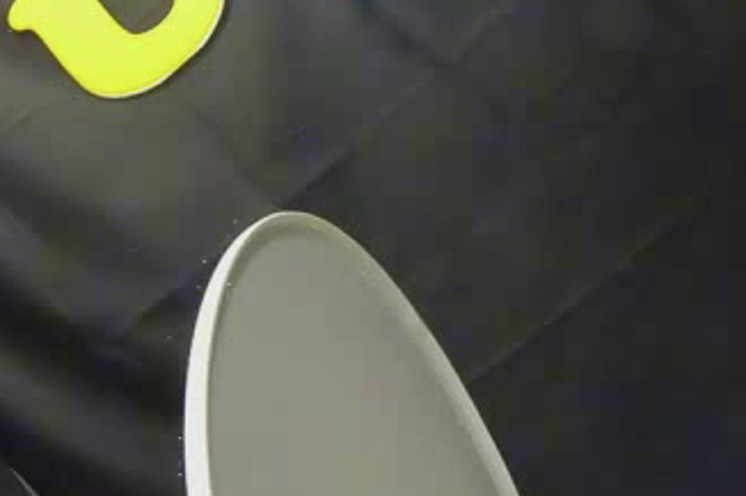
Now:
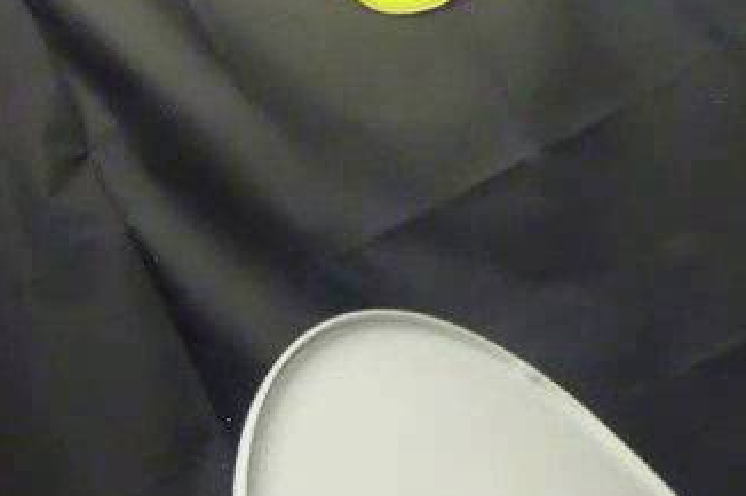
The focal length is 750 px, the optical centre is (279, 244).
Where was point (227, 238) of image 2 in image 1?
[12, 337]
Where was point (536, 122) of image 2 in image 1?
[268, 180]
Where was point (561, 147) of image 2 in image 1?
[297, 200]
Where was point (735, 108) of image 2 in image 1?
[462, 130]
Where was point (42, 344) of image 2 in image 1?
out of view
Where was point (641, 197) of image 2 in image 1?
[386, 233]
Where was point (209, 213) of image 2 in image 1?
out of view
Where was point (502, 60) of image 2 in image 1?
[224, 126]
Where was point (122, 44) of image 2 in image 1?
out of view
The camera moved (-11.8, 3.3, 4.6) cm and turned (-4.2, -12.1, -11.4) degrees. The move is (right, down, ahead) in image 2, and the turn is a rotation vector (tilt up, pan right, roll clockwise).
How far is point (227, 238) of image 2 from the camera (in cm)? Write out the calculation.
Same point in image 1: (12, 337)
Lens distortion: too large to triangulate
Depth ≈ 119.6 cm
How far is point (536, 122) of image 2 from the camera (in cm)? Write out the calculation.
Same point in image 1: (268, 180)
Lens distortion: too large to triangulate
Depth ≈ 95.1 cm
